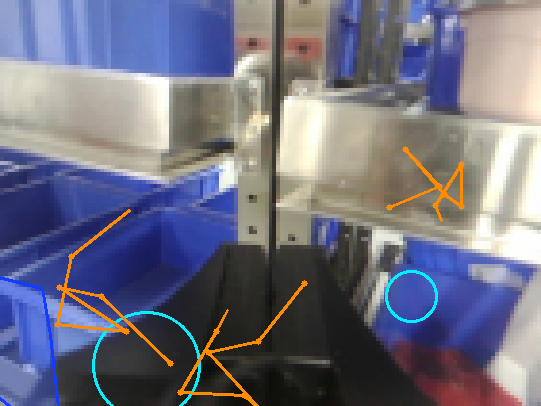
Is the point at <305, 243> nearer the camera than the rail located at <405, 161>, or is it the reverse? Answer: rail located at <405, 161>
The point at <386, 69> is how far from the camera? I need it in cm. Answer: 91
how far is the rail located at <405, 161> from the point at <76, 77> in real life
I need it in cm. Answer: 33
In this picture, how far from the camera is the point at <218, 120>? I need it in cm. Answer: 47
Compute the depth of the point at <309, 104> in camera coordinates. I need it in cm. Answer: 34
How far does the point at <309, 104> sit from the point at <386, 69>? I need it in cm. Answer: 65
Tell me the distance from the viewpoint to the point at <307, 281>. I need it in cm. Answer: 10
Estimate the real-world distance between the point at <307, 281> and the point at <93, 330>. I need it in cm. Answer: 63
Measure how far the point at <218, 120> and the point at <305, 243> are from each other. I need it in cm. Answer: 19
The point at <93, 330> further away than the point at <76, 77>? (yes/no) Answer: Yes
